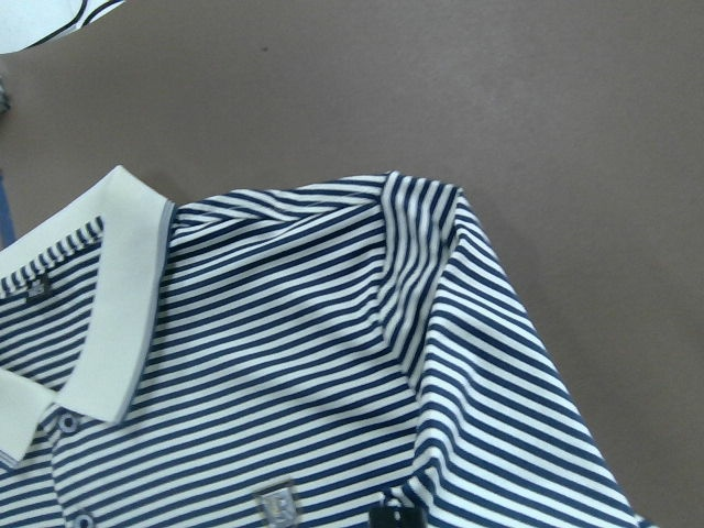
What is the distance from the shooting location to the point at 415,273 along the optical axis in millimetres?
220

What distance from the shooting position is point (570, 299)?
21.5cm

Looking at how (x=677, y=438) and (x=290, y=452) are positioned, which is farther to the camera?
(x=290, y=452)

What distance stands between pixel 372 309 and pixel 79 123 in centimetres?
21.0

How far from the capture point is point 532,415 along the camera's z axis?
6.87 inches

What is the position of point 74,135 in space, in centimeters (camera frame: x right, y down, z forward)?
(-16.3, -7.4, 29.8)

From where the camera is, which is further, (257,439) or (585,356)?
(257,439)

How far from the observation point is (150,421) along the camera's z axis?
25.2 cm

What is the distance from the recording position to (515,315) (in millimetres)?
183

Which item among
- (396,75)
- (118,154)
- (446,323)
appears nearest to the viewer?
(446,323)

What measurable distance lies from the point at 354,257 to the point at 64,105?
20.7 cm

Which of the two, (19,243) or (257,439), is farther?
(19,243)

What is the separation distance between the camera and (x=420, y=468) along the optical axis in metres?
0.16

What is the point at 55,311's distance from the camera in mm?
279

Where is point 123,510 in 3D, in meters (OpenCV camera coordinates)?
(-0.111, 0.120, 0.245)

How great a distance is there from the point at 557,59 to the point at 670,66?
1.84 inches

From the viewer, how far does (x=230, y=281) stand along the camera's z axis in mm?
249

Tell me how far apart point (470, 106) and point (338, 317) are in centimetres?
11.7

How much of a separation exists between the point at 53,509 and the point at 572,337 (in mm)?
266

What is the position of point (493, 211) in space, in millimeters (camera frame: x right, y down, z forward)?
(63, -23, 230)

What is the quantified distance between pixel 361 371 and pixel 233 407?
6.6 centimetres

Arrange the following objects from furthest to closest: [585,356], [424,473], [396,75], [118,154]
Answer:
[118,154], [396,75], [585,356], [424,473]

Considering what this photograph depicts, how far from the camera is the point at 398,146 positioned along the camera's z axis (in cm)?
24.7
